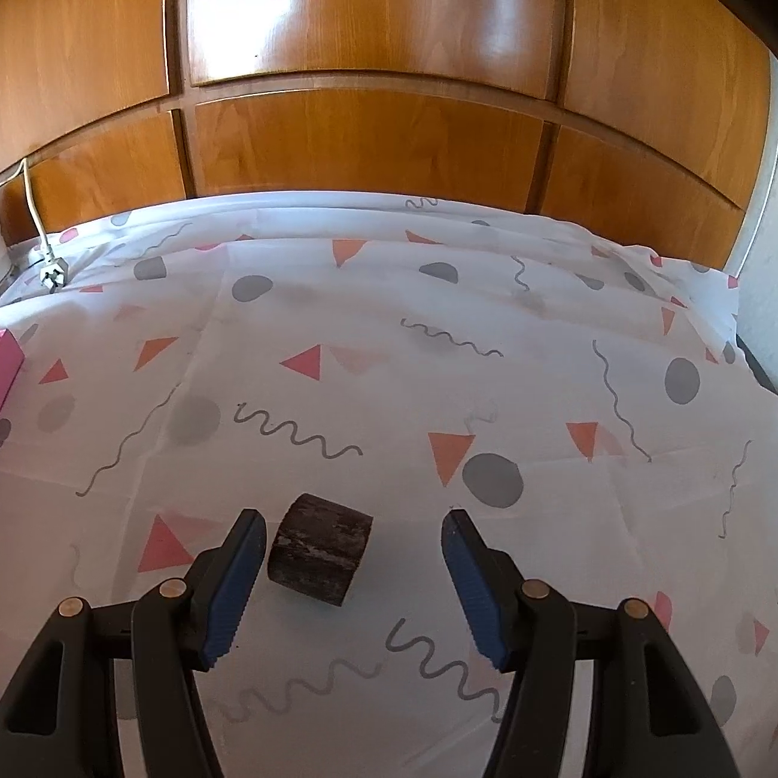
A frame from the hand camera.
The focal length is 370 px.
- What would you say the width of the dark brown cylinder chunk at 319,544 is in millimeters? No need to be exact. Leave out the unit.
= 27
